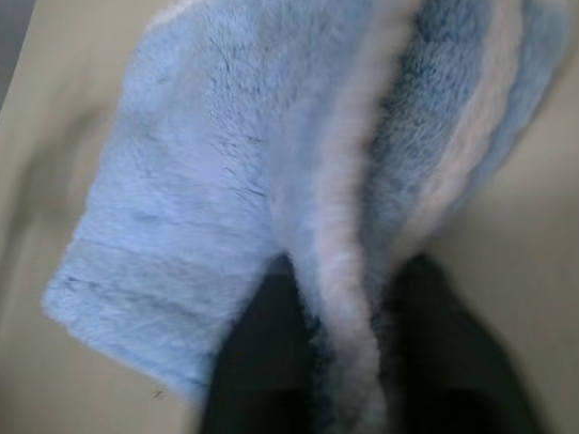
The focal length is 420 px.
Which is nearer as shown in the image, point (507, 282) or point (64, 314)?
point (507, 282)

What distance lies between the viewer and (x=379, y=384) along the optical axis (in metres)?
0.062

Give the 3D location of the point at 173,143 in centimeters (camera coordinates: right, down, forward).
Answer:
(-3.5, -2.2, 12.9)

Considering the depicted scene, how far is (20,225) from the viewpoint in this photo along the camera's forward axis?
33.1 cm

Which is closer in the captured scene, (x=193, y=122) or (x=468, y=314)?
(x=468, y=314)

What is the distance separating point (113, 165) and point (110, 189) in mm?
13

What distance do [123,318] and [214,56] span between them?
3.10 inches

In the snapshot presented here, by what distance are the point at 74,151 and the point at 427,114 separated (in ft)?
0.887

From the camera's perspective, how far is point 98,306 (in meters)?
0.124

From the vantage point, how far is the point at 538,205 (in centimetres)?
7.7

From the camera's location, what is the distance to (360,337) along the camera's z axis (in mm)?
65

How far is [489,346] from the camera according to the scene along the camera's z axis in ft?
0.203

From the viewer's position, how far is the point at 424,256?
3.09 inches

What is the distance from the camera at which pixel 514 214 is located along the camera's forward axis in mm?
77

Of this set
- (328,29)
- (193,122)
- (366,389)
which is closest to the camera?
(366,389)

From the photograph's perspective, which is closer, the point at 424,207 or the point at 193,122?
the point at 424,207

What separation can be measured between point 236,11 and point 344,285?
8.6 cm

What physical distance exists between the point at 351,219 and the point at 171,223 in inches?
2.64

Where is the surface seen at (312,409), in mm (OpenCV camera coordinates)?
(3, 28, 61)

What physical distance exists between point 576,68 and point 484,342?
0.173 ft

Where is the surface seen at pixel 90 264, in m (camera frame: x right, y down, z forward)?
(-0.062, 0.015, 0.133)

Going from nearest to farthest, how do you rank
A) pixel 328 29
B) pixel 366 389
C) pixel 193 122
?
pixel 366 389 → pixel 328 29 → pixel 193 122

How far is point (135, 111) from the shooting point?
15.7cm
